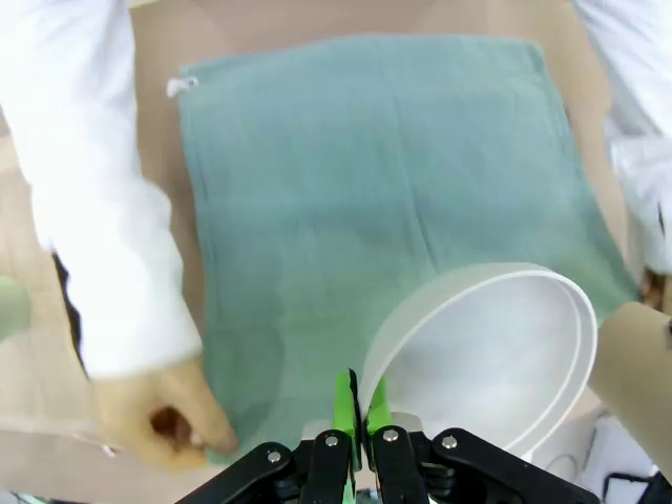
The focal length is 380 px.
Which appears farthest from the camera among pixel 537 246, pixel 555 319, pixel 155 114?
pixel 537 246

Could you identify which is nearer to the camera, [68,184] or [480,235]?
[68,184]

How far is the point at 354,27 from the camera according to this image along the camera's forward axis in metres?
0.341

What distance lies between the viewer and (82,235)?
193 millimetres

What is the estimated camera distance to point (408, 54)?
35.2 centimetres

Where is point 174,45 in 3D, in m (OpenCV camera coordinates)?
(-0.162, -0.214, 0.320)

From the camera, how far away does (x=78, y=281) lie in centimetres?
19.8

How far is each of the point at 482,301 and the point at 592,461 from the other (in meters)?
2.291

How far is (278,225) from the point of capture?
34.9cm

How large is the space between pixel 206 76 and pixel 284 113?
0.292ft

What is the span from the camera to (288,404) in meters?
0.352

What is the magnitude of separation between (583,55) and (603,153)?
136 mm

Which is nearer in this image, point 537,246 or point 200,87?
point 200,87

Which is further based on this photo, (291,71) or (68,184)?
(291,71)

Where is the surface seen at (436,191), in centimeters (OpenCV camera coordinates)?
(9.9, -6.5, 36.3)

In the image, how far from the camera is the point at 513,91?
0.367m

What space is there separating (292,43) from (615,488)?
234.7 centimetres

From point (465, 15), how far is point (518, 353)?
0.378m

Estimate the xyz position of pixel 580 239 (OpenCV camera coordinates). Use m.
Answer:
(0.277, -0.020, 0.372)

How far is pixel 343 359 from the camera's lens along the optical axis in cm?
35.5

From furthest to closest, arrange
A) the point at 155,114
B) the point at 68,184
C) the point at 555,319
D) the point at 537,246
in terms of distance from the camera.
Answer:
the point at 537,246 → the point at 155,114 → the point at 68,184 → the point at 555,319

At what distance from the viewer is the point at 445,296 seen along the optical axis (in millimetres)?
123

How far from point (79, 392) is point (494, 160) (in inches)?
20.18
